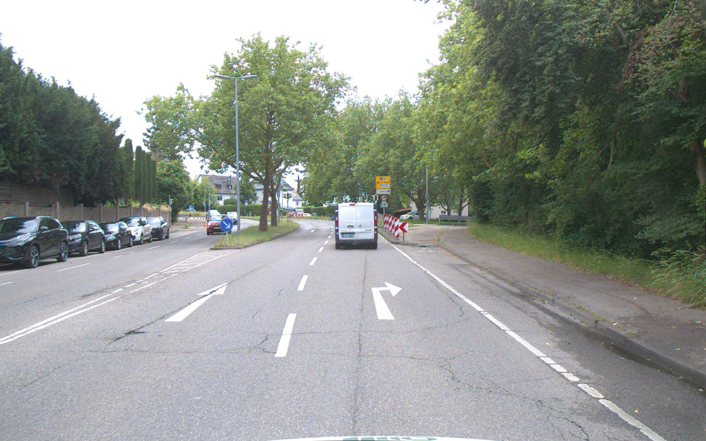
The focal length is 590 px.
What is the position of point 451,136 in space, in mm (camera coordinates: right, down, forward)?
(4565, -3782, 29151)

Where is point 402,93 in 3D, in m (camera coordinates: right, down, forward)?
(5.89, -15.72, 79.46)

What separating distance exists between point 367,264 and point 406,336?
34.2 feet

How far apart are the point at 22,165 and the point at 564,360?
1078 inches

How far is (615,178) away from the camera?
2117 centimetres

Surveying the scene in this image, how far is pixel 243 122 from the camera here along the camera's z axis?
37.7m

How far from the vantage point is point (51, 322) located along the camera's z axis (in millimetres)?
8810

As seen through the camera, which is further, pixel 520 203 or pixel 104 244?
pixel 520 203

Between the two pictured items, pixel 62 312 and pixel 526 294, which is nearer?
pixel 62 312

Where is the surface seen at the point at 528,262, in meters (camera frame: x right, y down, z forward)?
(4.82, 1.22, 16.79)

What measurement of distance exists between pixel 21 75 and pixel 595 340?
26.5 meters

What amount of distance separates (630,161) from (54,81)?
28.3 meters

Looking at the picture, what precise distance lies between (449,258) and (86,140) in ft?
73.7

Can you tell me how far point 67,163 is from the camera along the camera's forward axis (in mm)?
31112

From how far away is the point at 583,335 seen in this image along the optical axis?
25.7 ft

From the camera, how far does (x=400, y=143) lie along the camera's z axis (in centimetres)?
7590

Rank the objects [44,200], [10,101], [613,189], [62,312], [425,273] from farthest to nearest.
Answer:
[44,200] → [10,101] → [613,189] → [425,273] → [62,312]

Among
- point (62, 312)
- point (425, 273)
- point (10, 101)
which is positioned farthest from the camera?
point (10, 101)

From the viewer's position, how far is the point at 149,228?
37.7 meters

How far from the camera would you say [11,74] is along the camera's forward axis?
2535 cm

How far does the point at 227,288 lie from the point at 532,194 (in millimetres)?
22710

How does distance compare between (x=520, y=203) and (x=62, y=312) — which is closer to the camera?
(x=62, y=312)

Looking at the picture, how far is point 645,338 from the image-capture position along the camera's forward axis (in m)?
7.31
